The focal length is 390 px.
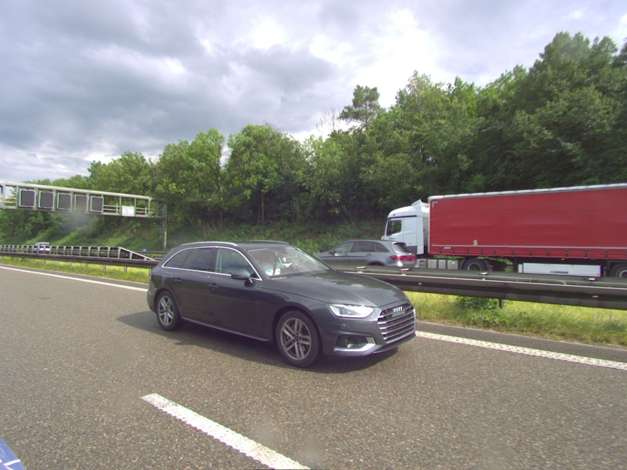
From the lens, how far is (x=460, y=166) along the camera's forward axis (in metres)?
34.3

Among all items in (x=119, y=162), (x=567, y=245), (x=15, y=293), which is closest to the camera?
(x=15, y=293)

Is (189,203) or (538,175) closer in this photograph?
(538,175)

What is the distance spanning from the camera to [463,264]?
39.8ft

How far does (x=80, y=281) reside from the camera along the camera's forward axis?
1413 cm

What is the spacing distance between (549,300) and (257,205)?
4974 centimetres

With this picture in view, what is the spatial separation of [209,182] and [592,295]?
209ft

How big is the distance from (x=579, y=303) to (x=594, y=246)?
42.6 ft

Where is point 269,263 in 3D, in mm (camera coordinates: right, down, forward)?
(-797, 490, 6927)

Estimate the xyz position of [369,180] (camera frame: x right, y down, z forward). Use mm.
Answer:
(5406, -5160, 38484)

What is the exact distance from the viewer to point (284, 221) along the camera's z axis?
56.7m

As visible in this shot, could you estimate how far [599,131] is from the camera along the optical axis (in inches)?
1084

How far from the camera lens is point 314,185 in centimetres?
4499

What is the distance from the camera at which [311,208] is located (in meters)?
43.9

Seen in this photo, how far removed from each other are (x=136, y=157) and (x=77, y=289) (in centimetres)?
6890

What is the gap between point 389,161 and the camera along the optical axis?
38.9 metres

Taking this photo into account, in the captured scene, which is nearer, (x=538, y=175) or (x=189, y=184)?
(x=538, y=175)

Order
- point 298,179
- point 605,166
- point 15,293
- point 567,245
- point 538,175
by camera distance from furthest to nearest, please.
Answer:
1. point 298,179
2. point 538,175
3. point 605,166
4. point 567,245
5. point 15,293

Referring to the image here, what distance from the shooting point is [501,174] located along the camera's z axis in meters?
33.0

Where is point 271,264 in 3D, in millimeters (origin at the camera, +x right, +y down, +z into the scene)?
(-756, 508, 6917)

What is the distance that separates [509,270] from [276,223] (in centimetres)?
4299

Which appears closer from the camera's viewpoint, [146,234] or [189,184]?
[189,184]

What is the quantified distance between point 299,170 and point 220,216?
45.2 ft
